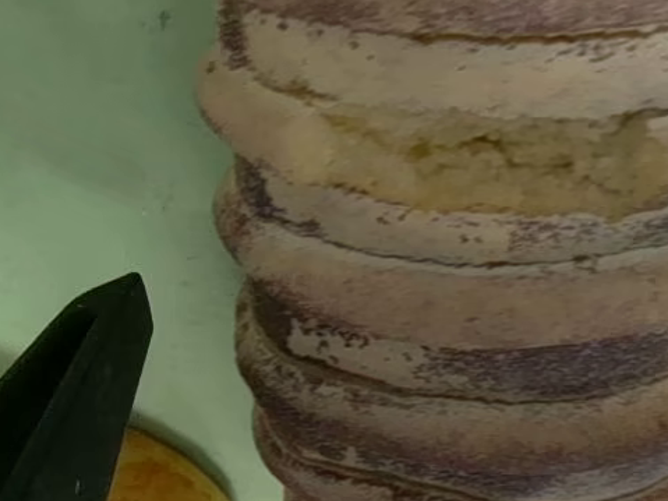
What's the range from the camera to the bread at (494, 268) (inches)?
About 3.5 inches.
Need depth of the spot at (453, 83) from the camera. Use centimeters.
Its depth is about 8.2 centimeters.
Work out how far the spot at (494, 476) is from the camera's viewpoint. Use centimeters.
Roughly 10.1 centimeters.
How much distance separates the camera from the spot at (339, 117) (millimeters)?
I'd estimate 89 millimeters.
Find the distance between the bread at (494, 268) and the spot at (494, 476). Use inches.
Around 1.1 inches.
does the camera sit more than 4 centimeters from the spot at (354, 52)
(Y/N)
Y
